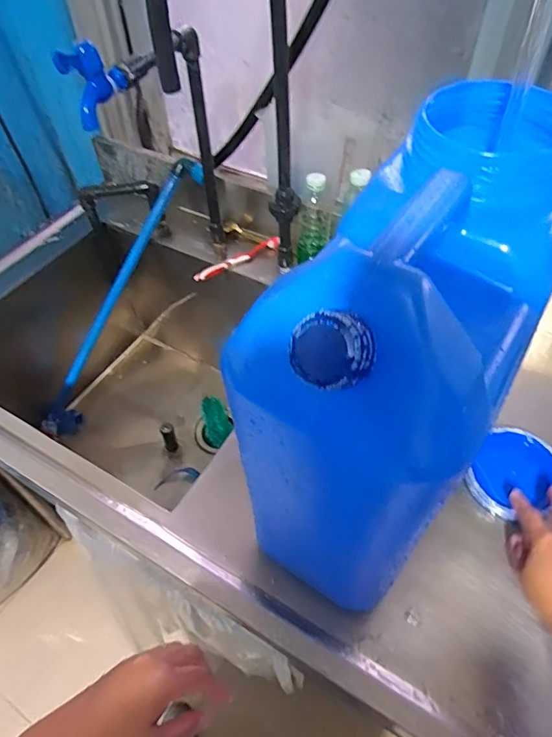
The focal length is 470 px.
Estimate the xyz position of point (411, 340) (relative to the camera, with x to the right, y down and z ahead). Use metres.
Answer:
(0.069, -0.014, 0.241)

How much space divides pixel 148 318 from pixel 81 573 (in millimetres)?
803

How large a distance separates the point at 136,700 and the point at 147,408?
0.86 metres

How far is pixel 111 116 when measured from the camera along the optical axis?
1052 millimetres

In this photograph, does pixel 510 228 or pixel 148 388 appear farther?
pixel 148 388

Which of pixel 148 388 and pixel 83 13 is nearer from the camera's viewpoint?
pixel 83 13

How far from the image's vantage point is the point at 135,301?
1.19 metres

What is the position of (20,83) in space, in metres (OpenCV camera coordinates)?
(-0.543, -0.605, 1.008)

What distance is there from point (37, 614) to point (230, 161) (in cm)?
139.3

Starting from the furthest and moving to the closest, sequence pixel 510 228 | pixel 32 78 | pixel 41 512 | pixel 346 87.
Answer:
pixel 41 512 → pixel 32 78 → pixel 346 87 → pixel 510 228

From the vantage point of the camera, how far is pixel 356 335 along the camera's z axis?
22.2 centimetres

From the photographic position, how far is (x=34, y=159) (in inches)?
43.14

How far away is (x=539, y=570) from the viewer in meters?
0.47

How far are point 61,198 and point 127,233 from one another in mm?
342

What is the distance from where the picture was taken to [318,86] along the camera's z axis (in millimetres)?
797

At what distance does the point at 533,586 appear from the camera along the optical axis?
46.4 cm

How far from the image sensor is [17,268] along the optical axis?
94.6 cm

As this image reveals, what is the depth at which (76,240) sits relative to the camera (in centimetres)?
98.0

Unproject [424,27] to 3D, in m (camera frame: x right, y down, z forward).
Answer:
(0.216, -0.497, 0.693)

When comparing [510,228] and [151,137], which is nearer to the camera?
[510,228]

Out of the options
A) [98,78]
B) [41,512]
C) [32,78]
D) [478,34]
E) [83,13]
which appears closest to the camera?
[98,78]

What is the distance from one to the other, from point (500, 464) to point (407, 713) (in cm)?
30.9

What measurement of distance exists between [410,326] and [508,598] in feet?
1.59
